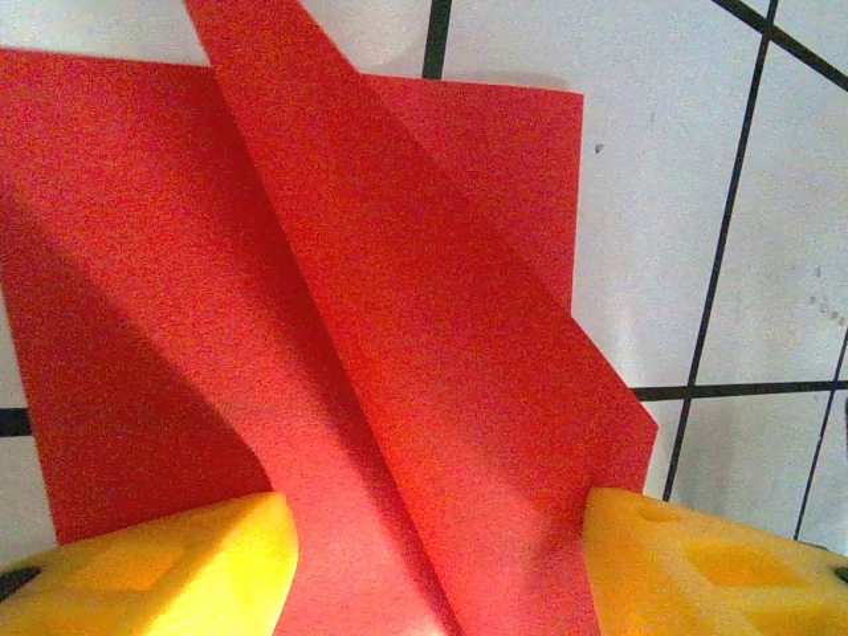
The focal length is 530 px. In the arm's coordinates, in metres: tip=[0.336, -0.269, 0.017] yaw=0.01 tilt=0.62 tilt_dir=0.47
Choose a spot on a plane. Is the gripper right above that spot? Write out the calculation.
Plane: pixel (398, 305)
Spot straight below the gripper: (414, 499)
Error right in the picture ≈ -0.005 m
Error up in the picture ≈ 0.037 m
Picture right, in the arm's axes = (cos(yaw), sin(yaw)) = (cos(0.01), sin(0.01)) = (1.000, 0.010)
Picture up, in the arm's axes = (-sin(yaw), cos(yaw)) = (-0.010, 1.000)
Move = error right × picture right + error up × picture up = -0.005 × (1.000, 0.010) + 0.037 × (-0.010, 1.000) = (-0.005, 0.037) m
Target = tip + move = (0.336, -0.269) + (-0.005, 0.037) = (0.331, -0.232) m
Distance to move = √((-0.005)² + 0.037²) = 0.037 m
Lined up (within 0.02 m)? 0.037 ≥ 0.02, so no
